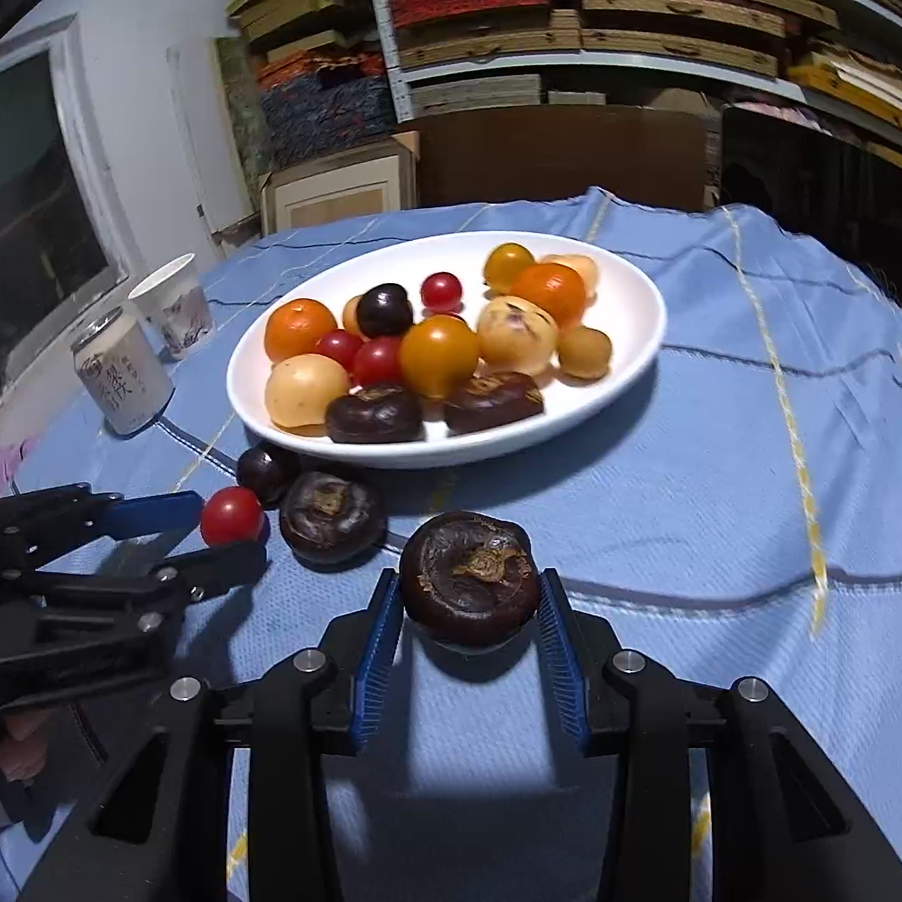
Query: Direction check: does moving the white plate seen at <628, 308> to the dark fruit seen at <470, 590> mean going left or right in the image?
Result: left
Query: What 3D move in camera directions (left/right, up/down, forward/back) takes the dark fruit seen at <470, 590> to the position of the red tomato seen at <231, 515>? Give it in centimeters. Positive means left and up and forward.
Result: (9.9, 1.3, 4.7)
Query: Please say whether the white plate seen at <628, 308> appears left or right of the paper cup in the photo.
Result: right
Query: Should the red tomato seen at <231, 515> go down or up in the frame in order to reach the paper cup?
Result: up
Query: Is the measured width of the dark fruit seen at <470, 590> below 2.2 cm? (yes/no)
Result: No
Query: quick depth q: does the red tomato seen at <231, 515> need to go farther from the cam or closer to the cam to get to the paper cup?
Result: farther
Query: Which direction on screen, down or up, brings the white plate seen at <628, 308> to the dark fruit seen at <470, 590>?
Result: down
